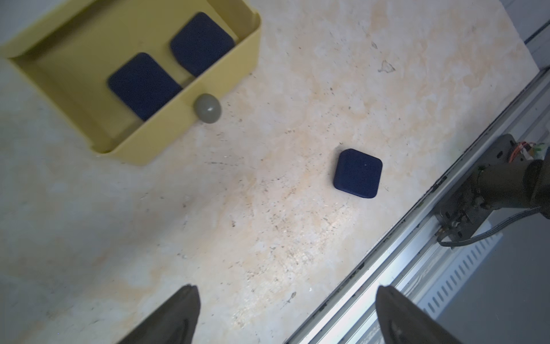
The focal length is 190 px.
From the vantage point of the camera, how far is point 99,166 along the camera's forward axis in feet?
0.697

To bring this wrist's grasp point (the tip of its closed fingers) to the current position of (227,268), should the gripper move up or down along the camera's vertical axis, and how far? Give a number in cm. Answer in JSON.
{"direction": "down", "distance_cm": 4.7}

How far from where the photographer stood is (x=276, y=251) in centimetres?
24.6

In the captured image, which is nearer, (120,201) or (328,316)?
(120,201)

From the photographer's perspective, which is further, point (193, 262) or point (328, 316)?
point (328, 316)

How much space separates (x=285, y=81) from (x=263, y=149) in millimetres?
94

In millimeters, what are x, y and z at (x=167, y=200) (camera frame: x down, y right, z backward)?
(20, -133, -224)

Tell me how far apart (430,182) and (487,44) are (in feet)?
0.890

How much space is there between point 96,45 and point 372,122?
1.166 ft

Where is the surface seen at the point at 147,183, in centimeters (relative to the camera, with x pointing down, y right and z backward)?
(0.2, -15.4, -22.1)

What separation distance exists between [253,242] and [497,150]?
401 mm

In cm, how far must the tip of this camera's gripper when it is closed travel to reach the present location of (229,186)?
16.4

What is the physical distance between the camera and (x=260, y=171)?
24.8cm

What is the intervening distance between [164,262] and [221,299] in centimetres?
7.7

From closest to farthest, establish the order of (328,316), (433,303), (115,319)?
1. (115,319)
2. (328,316)
3. (433,303)

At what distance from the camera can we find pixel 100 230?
0.686 ft

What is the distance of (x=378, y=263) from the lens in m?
0.273

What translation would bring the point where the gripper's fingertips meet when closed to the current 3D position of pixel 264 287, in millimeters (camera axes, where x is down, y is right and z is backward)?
(73, -21, -145)

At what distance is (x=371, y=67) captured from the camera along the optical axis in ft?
0.954

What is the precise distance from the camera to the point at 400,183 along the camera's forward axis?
0.951ft

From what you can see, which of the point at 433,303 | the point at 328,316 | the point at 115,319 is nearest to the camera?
the point at 115,319

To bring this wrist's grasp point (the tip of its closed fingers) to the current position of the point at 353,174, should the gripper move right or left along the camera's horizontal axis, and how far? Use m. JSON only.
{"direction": "right", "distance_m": 0.093}

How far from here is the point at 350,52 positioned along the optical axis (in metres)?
0.285

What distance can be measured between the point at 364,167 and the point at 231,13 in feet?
0.767

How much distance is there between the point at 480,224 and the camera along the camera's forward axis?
299 millimetres

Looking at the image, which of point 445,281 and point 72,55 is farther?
point 445,281

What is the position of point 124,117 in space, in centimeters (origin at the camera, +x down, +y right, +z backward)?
(-6.8, -17.8, -21.8)
